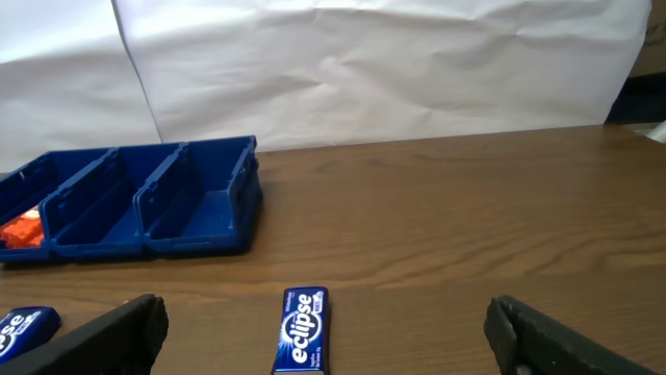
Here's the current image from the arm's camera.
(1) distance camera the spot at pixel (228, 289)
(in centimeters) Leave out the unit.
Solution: 33.6
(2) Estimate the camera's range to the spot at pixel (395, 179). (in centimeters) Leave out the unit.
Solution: 50.2
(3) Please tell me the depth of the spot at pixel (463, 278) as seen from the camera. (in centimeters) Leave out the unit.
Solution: 32.6
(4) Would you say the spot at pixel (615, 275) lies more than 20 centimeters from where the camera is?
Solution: Yes.
